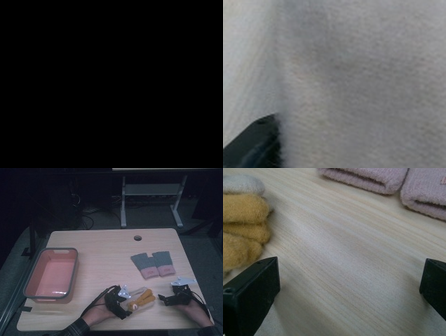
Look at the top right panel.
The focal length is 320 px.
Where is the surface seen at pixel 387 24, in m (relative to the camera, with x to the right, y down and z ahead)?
(0.013, -0.014, 0.076)

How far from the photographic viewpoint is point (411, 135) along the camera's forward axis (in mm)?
68

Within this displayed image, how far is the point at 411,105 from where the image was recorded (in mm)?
70

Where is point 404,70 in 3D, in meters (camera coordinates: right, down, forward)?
(0.016, -0.003, 0.072)

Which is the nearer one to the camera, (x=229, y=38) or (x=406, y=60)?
(x=406, y=60)

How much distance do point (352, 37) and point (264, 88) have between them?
0.171 feet

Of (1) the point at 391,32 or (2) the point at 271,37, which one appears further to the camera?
(2) the point at 271,37

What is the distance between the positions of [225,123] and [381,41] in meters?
0.066

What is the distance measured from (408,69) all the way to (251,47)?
72 millimetres

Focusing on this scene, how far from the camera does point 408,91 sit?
2.78 inches

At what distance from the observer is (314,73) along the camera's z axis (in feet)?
0.259

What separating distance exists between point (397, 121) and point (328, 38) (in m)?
0.026

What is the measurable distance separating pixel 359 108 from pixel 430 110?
1.6 centimetres

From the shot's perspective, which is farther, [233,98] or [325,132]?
[233,98]

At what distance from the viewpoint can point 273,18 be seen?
12.9 cm

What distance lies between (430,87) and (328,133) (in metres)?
0.026

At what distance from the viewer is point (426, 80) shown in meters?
0.070

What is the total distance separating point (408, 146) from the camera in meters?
0.068

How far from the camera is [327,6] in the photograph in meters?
0.081

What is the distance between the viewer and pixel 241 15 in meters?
0.131

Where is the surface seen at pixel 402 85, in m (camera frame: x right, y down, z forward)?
(0.016, 0.000, 0.071)
